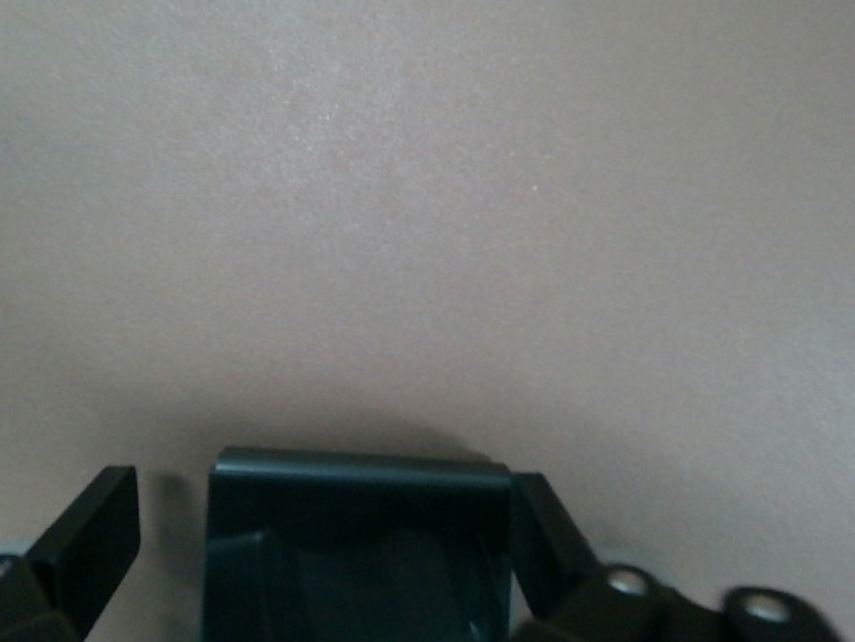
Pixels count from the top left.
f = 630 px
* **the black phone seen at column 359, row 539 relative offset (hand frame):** Right: 8 mm / down: 2 mm / back: 22 mm.
